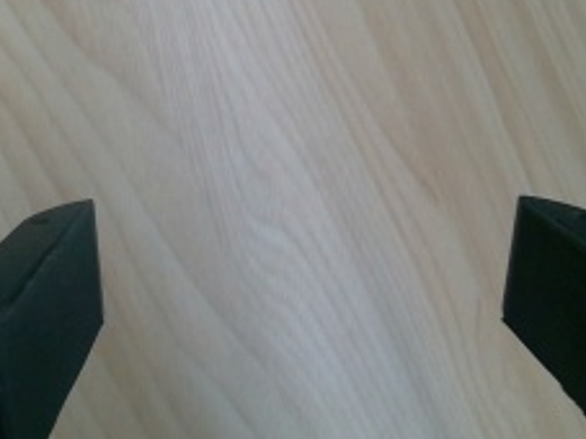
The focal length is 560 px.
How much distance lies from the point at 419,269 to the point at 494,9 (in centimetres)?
14.0

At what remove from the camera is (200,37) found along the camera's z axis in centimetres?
20.5

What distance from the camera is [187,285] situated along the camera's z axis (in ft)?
0.614

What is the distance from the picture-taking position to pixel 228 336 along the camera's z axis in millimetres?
190

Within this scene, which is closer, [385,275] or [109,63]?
[109,63]

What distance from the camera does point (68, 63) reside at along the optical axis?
182 millimetres

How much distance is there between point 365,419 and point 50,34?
17.4cm

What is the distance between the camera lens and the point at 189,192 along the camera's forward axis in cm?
19.3

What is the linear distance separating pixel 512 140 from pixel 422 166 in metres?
0.055

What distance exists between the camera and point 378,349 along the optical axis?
21.4 cm

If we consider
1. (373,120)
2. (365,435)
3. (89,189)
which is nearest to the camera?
(89,189)

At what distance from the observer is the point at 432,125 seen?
24.6cm

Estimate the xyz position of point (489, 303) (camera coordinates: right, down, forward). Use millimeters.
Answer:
(81, 35, 241)

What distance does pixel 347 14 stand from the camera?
237 millimetres

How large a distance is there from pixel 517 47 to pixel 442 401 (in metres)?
0.172

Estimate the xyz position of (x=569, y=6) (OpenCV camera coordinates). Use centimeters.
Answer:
(14.5, -11.3, 30.1)

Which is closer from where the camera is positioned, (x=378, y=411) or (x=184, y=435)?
(x=184, y=435)

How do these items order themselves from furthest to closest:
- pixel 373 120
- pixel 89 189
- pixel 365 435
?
pixel 373 120
pixel 365 435
pixel 89 189

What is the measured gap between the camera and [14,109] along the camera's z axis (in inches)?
6.78

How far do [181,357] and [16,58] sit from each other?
11.2 centimetres

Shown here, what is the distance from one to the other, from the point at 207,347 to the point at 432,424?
0.093 m

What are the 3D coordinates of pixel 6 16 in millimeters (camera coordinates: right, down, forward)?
(-95, -67, 176)

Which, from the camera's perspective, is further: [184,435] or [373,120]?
[373,120]
